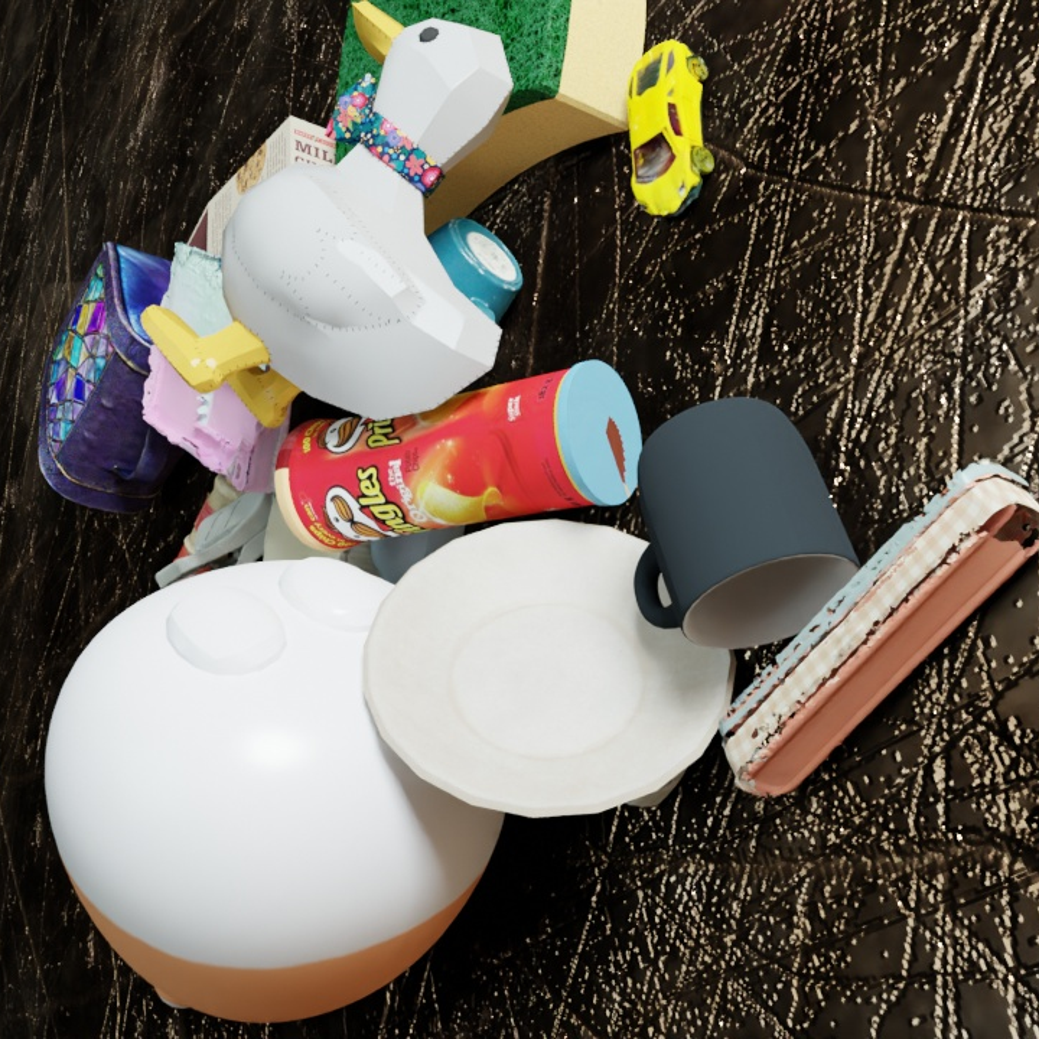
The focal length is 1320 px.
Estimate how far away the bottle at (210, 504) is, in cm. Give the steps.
Endpoints: (220, 476), (173, 566)
Physical span ≈ 8.9 cm
Span in pixels = √((220 − 173)² + (566 − 476)²) = 102 px
Distance from the camera = focal length × physical span / span in pixels = 1320 × 8.9 / 102 = 115.2 cm
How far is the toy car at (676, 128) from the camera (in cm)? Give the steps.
Endpoints: (663, 40), (674, 215)
Physical span ≈ 10.1 cm
Span in pixels = √((674 − 663)² + (215 − 40)²) = 175 px
Distance from the camera = focal length × physical span / span in pixels = 1320 × 10.1 / 175 = 76.2 cm
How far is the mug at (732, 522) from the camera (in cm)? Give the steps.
Endpoints: (745, 398), (745, 649)
Physical span ≈ 12.2 cm
Span in pixels = 649 − 398 = 251 px
Distance from the camera = focal length × physical span / span in pixels = 1320 × 12.2 / 251 = 64.2 cm
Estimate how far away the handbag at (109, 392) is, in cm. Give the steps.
Endpoints: (110, 242), (110, 511)
Physical span ≈ 25.7 cm
Span in pixels = 511 − 242 = 269 px
Distance from the camera = focal length × physical span / span in pixels = 1320 × 25.7 / 269 = 126.1 cm
